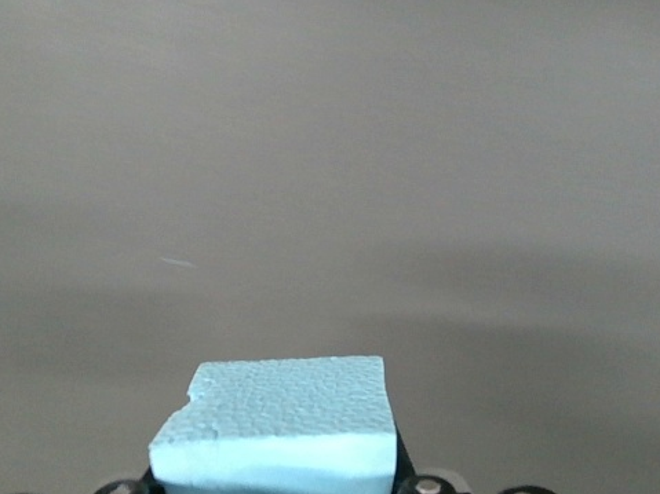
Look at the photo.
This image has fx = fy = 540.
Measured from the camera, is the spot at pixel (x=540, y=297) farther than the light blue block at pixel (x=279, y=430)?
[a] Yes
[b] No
[a] Yes
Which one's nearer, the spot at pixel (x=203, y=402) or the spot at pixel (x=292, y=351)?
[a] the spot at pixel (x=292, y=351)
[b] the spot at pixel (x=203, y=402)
[b] the spot at pixel (x=203, y=402)
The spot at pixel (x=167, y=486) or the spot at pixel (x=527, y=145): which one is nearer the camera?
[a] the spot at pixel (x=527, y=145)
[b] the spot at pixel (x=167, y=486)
[b] the spot at pixel (x=167, y=486)
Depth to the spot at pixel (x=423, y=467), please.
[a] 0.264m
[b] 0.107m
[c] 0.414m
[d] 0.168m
[c] 0.414m
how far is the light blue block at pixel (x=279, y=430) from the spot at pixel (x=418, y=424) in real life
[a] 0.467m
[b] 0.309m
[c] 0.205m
[b] 0.309m
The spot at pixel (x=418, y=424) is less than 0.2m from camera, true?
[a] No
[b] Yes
[a] No
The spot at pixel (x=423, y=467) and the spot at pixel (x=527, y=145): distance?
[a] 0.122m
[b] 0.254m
[b] 0.254m
